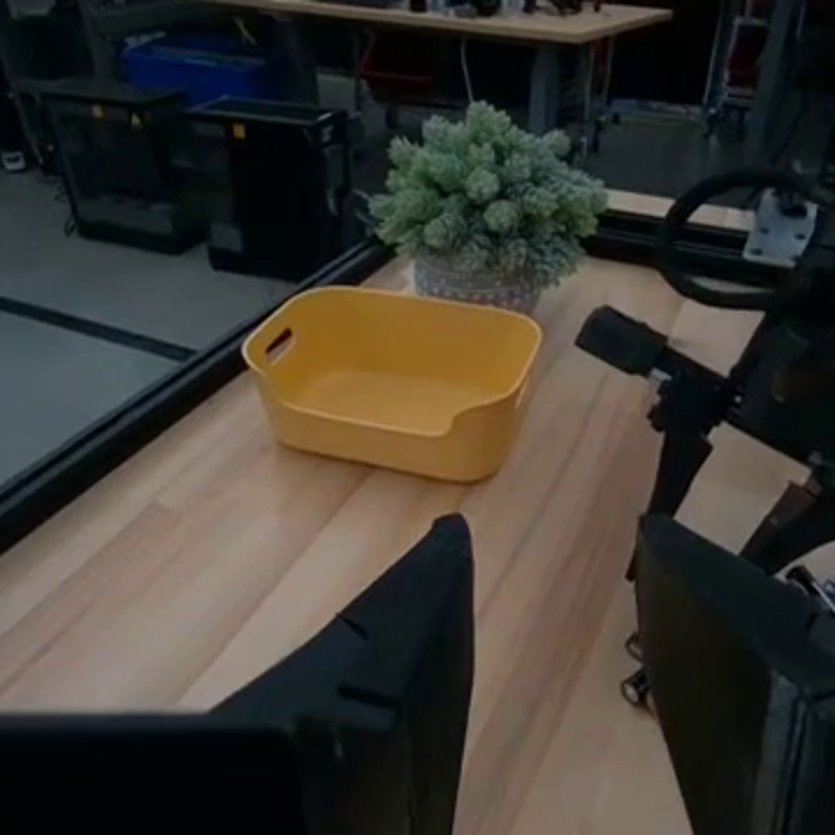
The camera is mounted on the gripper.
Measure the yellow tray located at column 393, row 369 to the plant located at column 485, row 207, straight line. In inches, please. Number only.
4.6
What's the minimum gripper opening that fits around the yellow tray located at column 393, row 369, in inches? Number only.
6.2
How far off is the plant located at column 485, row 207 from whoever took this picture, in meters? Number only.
0.468
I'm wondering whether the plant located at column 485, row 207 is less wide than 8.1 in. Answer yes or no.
yes
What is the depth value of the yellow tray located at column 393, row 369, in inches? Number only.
18.9
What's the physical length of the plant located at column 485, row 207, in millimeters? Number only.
140
